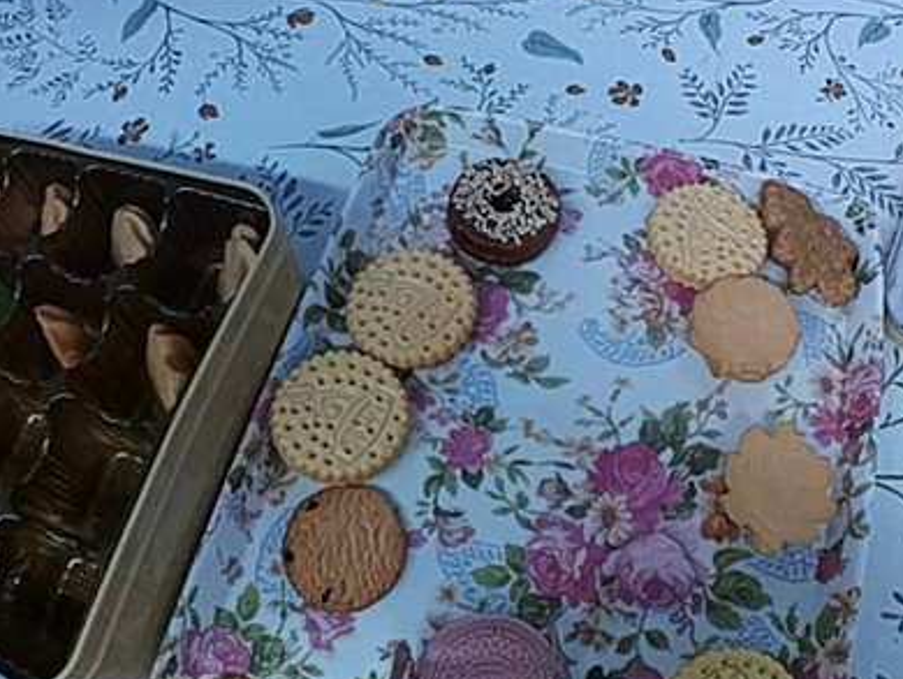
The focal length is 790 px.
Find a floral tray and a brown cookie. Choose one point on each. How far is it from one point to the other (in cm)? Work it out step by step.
Floral tray: pixel (556, 478), depth ≈ 25.9 cm
Brown cookie: pixel (346, 538), depth ≈ 24.9 cm
Gap in the image plane ≈ 7.2 cm
Depth gap = 25.9 − 24.9 = 1.0 cm
Total distance = √(gap in the image plane² + depth gap²) = √(7.2² + 1.0²) = 7.3 cm
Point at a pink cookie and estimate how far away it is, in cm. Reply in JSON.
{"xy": [489, 666], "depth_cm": 21.8}
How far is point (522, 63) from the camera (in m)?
0.361
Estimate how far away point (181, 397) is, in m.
0.228
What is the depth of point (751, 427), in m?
0.250
